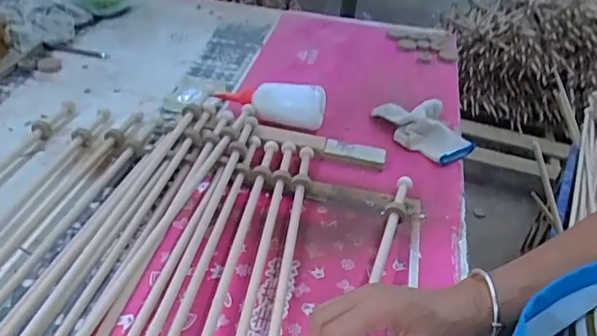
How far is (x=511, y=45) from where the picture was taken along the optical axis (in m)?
1.711

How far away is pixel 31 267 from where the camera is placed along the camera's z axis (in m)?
0.516

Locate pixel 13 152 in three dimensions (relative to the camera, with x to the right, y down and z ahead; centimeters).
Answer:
(-36.3, -1.9, 64.8)

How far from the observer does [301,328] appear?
1.574 ft

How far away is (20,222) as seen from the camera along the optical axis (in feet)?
1.864

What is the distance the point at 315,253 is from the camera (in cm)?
55.9

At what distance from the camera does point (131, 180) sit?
0.593 metres

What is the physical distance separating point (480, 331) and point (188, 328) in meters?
0.258

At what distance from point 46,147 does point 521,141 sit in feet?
4.924

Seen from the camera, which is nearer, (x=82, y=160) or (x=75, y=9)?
(x=82, y=160)

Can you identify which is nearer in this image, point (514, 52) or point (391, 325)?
point (391, 325)

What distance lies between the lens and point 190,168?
615mm

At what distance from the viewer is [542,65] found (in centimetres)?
164.9

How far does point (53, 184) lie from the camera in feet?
2.036

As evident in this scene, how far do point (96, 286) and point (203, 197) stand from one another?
15.0 centimetres

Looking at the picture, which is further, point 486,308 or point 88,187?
point 88,187

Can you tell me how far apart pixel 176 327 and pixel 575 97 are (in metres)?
1.554

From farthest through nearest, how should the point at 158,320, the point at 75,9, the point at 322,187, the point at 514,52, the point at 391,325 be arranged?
the point at 514,52 > the point at 75,9 > the point at 322,187 > the point at 158,320 > the point at 391,325

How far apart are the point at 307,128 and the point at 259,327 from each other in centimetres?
32.7

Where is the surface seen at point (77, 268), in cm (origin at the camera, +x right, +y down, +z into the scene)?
(-22.2, 10.1, 51.0)

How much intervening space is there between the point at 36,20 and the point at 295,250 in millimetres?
657

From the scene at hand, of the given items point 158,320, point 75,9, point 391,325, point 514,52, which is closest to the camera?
point 391,325

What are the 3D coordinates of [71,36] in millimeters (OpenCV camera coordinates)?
(-407, -236, 914)
